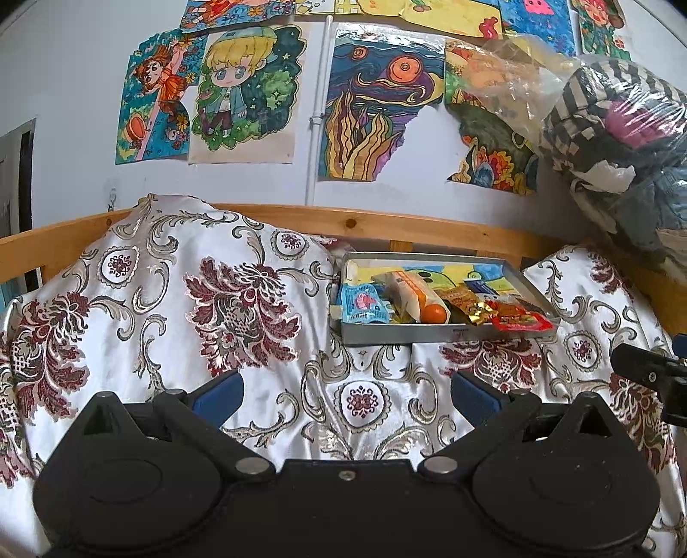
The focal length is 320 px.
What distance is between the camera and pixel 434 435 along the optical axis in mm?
319

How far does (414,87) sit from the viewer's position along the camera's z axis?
0.587 meters

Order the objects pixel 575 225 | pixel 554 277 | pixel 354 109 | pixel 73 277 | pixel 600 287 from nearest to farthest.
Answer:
pixel 73 277 < pixel 600 287 < pixel 554 277 < pixel 354 109 < pixel 575 225

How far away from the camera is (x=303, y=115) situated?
0.610 meters

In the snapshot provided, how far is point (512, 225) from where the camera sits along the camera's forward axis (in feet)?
2.232

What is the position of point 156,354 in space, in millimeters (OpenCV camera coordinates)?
(-210, 64, 304)

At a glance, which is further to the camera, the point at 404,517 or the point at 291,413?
the point at 291,413

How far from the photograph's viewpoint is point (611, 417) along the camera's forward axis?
2.58 inches

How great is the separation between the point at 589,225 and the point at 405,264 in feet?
1.784

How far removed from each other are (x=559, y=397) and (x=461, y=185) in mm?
497

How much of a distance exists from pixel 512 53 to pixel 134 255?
87.4 cm

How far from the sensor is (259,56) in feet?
1.834

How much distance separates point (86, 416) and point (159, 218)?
416 mm

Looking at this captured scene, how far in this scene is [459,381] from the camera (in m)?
0.130

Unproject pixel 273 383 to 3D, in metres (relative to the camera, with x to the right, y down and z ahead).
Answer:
(-0.080, 0.094, 0.333)

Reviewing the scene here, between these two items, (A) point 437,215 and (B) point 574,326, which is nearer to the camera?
(B) point 574,326

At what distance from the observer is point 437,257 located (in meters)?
0.638

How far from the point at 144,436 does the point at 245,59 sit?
78.2 cm

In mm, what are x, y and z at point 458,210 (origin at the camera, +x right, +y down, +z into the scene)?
(249, -191, 675)

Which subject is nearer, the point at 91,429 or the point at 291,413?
the point at 91,429

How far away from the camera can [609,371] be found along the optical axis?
0.334 m

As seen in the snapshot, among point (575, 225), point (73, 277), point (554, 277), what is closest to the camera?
point (73, 277)

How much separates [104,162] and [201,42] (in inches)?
15.92
